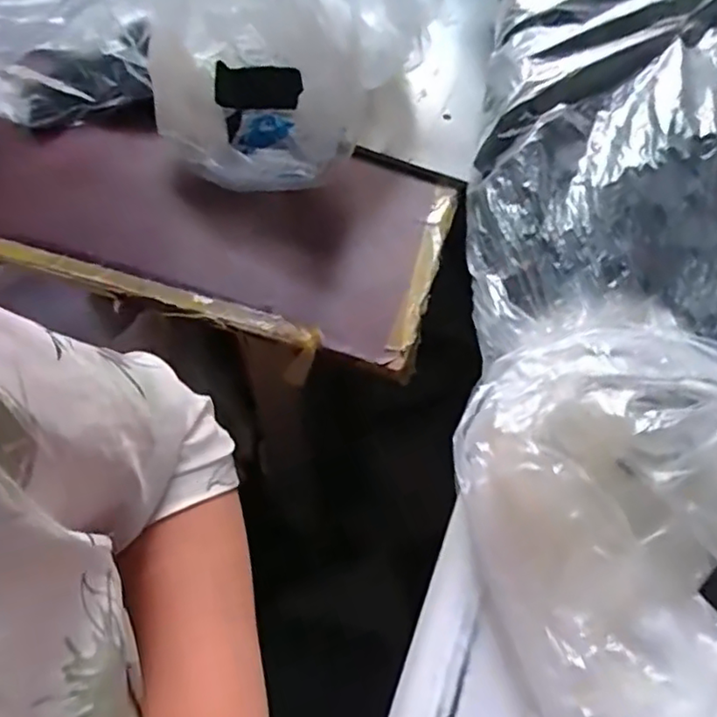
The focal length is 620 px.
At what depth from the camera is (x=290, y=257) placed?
0.548 metres

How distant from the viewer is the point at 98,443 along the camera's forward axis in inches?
11.20

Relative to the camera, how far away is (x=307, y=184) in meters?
0.534

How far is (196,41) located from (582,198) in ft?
1.282

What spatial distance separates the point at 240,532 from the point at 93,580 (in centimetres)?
9.6

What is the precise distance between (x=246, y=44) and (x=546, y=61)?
0.293 m

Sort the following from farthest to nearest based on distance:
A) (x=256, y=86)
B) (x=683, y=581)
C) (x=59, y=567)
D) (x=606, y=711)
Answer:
1. (x=256, y=86)
2. (x=683, y=581)
3. (x=606, y=711)
4. (x=59, y=567)

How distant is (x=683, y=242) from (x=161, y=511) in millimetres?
449

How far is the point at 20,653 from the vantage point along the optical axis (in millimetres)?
227

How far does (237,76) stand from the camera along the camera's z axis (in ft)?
1.894

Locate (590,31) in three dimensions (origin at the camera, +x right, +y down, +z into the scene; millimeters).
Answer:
(224, -319, 581)

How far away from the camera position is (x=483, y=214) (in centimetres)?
53.1

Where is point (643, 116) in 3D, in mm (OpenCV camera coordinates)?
(250, -215, 536)

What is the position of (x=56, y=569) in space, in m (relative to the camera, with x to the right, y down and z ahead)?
(-0.119, 0.081, 0.246)

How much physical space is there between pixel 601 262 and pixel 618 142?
5.11 inches

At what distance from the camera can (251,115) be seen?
0.592m

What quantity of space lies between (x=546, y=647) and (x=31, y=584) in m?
0.261

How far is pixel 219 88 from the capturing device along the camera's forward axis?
1.862 ft

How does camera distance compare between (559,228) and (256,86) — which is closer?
(559,228)

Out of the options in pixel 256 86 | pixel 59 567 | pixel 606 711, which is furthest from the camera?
pixel 256 86

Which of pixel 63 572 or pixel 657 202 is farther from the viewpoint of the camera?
pixel 657 202

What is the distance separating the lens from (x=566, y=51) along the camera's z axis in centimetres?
57.8

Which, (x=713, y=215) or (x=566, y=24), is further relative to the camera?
(x=566, y=24)
